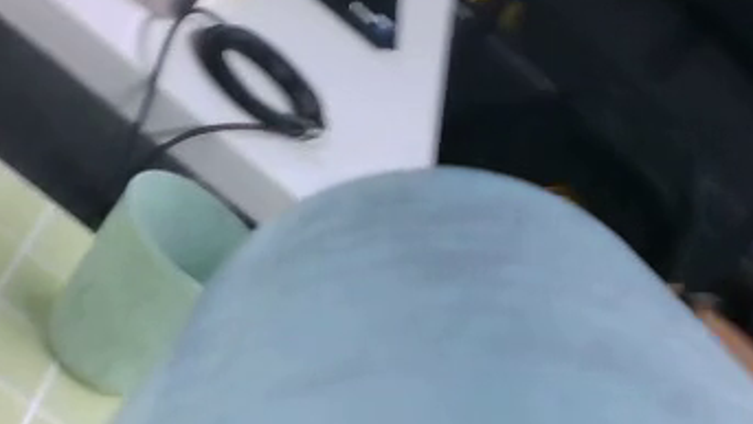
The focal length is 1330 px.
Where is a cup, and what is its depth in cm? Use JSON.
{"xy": [170, 236], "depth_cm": 69.2}
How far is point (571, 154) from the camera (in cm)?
219.1
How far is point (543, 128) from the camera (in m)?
2.204
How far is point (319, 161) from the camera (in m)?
1.127
